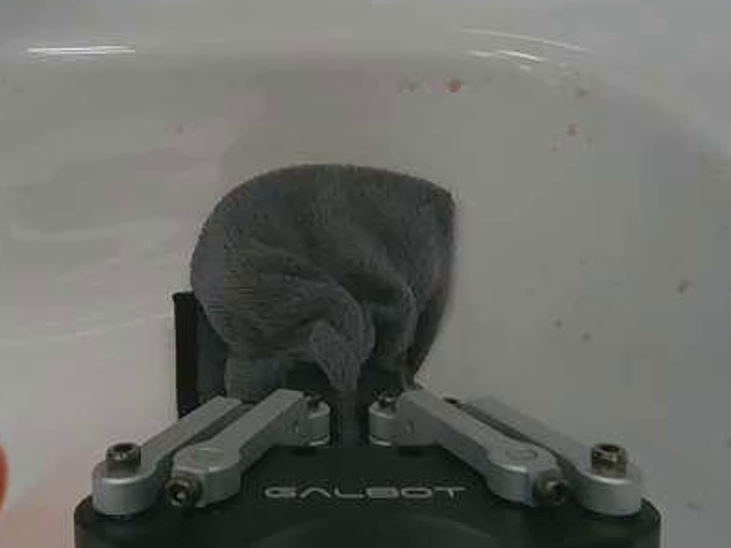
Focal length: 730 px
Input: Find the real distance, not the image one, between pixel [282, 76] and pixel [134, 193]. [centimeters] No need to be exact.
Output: 7 cm
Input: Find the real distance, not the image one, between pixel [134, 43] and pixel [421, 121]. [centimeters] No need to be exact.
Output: 10 cm
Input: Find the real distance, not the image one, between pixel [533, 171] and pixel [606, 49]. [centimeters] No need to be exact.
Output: 5 cm
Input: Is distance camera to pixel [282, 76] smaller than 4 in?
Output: no
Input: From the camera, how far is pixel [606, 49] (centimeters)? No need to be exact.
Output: 24 cm
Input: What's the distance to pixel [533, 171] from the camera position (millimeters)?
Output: 241 mm
